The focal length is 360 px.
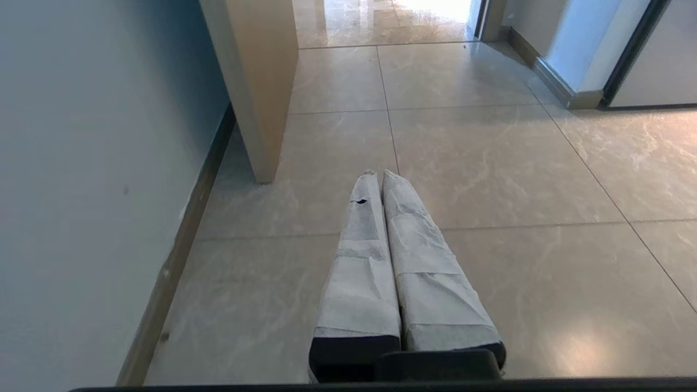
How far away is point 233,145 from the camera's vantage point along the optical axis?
1289 mm

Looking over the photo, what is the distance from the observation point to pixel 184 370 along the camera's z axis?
0.74m

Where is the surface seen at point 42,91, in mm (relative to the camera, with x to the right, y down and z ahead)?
(-460, -164, 528)

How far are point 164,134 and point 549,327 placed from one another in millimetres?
1016

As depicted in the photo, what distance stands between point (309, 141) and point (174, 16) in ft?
1.80

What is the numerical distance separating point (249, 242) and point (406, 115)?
2.569 ft

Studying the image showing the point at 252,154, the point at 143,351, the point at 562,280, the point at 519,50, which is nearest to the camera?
the point at 143,351

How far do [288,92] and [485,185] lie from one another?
0.85 meters

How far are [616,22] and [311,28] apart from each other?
1.48 m

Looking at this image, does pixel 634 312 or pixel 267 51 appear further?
pixel 267 51

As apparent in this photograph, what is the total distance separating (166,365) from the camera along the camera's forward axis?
754 mm

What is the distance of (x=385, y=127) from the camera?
133.1 centimetres

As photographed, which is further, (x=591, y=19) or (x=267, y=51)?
(x=591, y=19)

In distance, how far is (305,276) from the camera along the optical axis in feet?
2.94

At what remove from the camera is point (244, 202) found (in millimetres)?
1084

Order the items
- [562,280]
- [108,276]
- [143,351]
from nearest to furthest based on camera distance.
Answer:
[108,276], [143,351], [562,280]

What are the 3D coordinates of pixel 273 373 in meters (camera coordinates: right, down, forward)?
(-0.159, 0.359, 0.736)

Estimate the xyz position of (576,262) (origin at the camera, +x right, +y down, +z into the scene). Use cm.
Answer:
(57.3, 15.7, 89.5)

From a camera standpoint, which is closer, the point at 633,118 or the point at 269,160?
the point at 269,160

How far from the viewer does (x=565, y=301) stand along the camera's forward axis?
32.42 inches

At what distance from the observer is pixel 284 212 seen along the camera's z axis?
1050mm

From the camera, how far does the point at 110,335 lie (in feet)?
2.13

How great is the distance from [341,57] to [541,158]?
1060 millimetres
